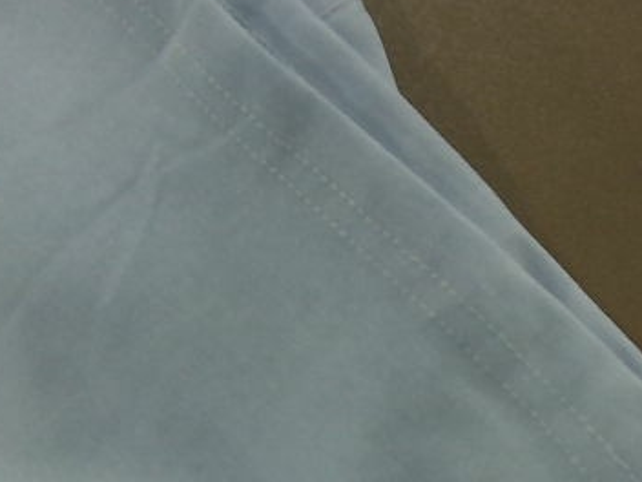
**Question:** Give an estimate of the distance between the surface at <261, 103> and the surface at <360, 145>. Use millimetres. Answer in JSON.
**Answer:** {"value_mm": 26}

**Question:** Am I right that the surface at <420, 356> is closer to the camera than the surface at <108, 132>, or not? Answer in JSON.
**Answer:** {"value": true}

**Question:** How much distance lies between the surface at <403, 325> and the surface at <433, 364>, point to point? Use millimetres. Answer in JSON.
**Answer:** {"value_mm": 10}

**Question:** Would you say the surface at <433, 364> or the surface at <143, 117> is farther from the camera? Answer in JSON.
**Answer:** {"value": "surface at <143, 117>"}

